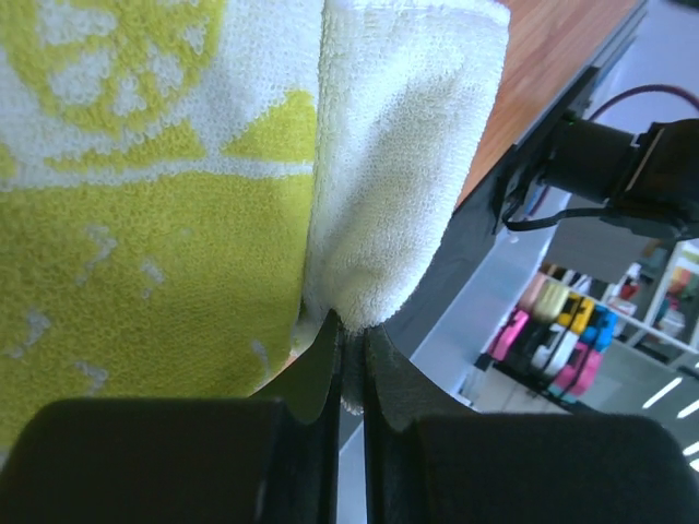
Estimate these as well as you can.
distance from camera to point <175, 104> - 0.077 m.
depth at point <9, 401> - 0.074 m.
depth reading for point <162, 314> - 0.095 m.
